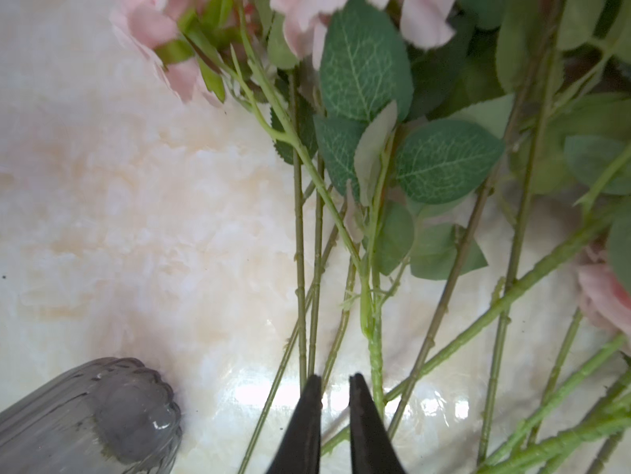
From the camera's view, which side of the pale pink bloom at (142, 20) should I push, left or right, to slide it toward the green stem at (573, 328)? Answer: Left
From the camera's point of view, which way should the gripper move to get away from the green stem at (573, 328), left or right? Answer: Left
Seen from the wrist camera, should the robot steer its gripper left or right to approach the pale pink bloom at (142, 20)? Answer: Left
